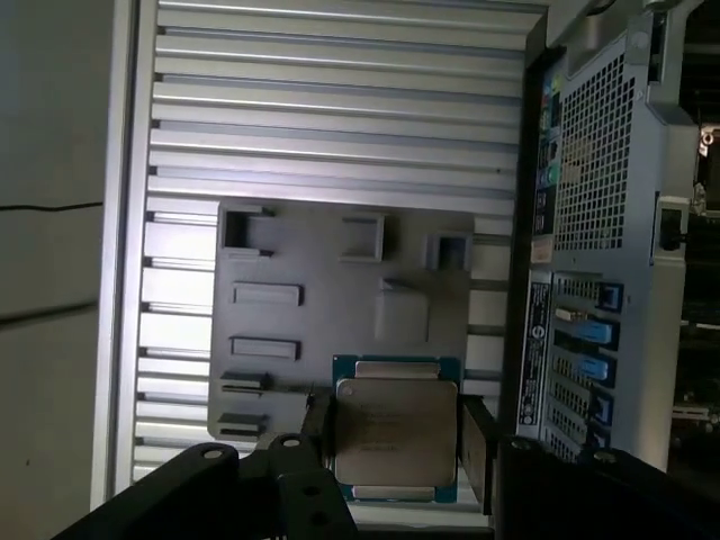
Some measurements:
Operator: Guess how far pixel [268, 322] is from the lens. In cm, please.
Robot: It's about 38.0 centimetres away.
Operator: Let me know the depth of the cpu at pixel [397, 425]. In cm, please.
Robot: Estimated at 15.6 centimetres.
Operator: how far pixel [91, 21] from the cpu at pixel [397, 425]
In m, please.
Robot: 1.473 metres or so.
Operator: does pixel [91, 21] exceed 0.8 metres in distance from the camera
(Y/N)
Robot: Y
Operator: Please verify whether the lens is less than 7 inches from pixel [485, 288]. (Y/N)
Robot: N
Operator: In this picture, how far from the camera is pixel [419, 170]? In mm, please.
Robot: I'd estimate 382 millimetres.
